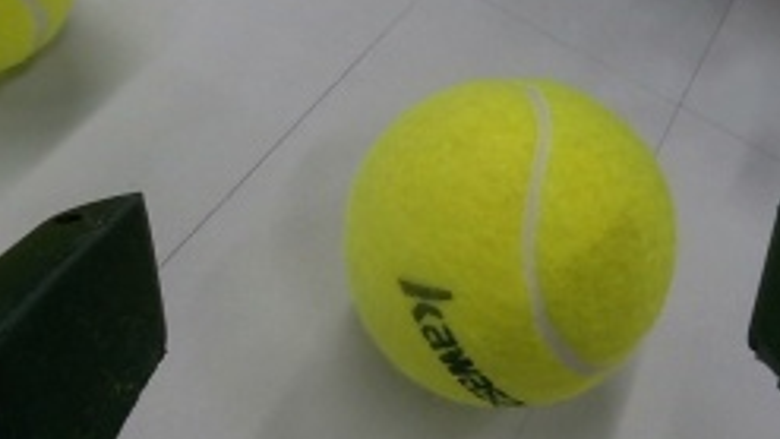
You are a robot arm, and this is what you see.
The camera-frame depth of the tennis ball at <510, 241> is 0.112m.
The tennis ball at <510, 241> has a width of 0.060m.
